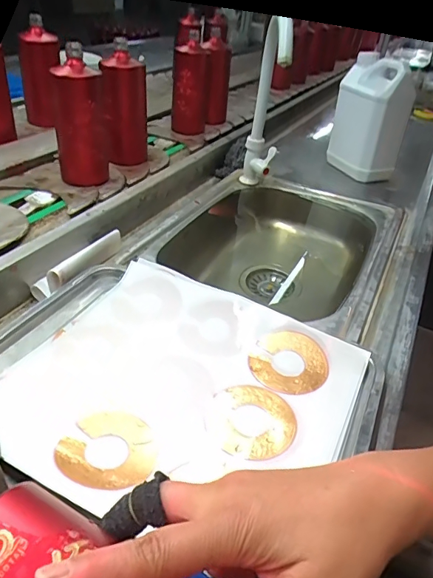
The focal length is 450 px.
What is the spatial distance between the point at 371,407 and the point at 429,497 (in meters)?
0.20

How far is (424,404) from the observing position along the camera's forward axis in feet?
4.06

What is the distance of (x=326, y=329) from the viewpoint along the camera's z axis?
543mm

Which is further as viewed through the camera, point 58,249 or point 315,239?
point 315,239

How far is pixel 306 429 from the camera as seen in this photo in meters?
0.41

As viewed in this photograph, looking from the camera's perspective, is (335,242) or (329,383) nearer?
(329,383)

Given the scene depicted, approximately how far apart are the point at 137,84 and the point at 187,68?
0.21 m

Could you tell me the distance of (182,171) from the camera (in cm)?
90.8

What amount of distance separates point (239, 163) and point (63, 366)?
2.242ft

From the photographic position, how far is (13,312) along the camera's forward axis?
0.57 meters

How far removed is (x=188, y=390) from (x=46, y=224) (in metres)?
0.38

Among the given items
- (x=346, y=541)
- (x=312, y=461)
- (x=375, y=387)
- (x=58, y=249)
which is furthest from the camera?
(x=58, y=249)

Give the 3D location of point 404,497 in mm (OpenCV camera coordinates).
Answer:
(93, 104, 221)

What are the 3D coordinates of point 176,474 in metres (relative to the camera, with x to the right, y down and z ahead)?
(-0.032, 0.152, 0.364)

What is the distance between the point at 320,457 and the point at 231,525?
21.0cm

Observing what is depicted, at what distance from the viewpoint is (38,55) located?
0.97 metres

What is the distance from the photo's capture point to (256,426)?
1.350 ft

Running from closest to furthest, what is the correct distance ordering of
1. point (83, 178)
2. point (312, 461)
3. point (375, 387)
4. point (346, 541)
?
point (346, 541) → point (312, 461) → point (375, 387) → point (83, 178)

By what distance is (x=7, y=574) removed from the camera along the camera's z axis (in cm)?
18.2

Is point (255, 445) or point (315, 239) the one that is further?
point (315, 239)

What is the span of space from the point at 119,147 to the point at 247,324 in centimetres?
51.9

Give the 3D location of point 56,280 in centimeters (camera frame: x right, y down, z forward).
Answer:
(-20.2, -1.1, 56.1)

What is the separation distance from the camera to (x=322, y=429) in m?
0.41
